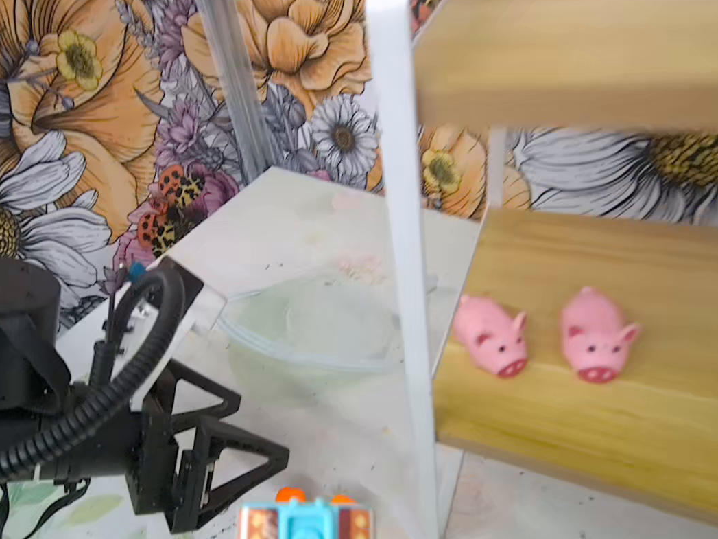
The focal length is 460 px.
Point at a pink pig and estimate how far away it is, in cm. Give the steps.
Location: (597, 338)
Edge pixels: (570, 364), (619, 310)
Apparent size = sqrt((619 - 570)^2 + (364 - 310)^2) = 73 px
Real size ≈ 3.7 cm
Depth = focal length * real size / apparent size = 460 * 3.7 / 73 = 23.3 cm
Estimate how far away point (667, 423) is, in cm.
22.9
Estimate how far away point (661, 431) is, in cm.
22.7
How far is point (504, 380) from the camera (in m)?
0.26
